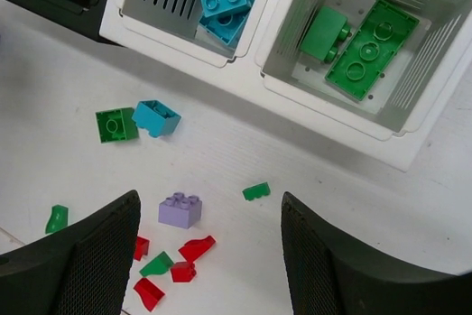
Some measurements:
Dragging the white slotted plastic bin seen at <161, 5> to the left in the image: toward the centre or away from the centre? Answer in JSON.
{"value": "away from the centre"}

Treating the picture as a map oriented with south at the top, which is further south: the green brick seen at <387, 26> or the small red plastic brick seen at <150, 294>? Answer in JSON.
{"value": "the green brick"}

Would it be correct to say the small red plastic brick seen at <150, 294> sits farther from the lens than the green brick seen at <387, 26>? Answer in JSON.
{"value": "yes"}

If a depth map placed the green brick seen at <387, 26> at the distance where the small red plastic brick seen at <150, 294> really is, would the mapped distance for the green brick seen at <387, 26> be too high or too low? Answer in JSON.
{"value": "too high"}

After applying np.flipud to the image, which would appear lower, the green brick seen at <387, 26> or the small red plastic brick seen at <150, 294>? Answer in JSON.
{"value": "the green brick"}

